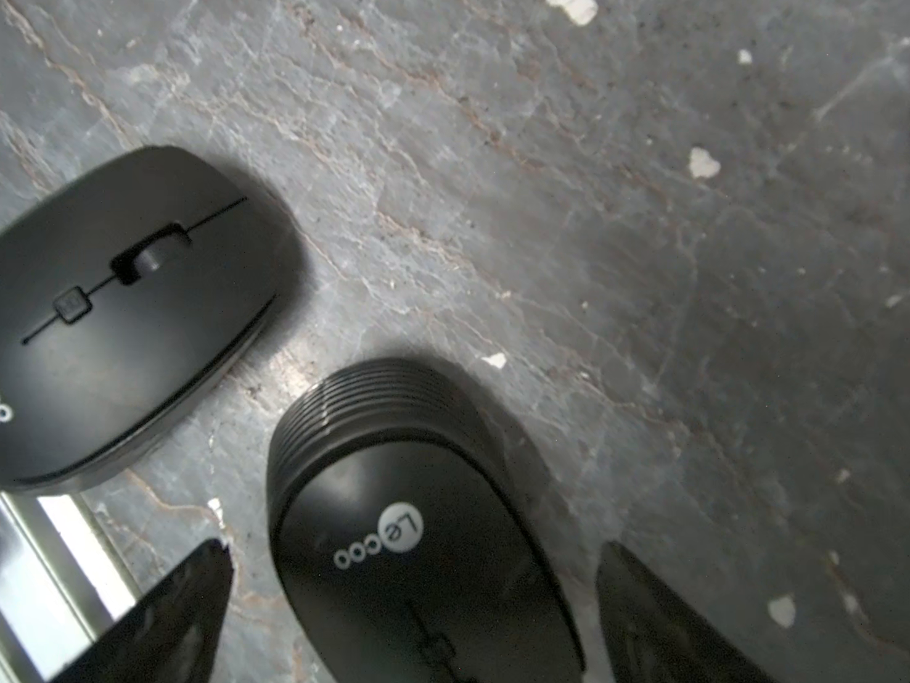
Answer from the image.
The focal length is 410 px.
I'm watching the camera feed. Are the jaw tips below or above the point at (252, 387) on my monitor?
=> In the picture, the jaw tips are below the point at (252, 387).
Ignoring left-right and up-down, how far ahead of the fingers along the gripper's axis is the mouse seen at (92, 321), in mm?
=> The mouse seen at (92, 321) is 21 mm ahead.
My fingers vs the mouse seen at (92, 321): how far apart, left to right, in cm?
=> Maybe 7.5 cm to the left.
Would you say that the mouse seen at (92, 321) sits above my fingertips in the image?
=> Yes.
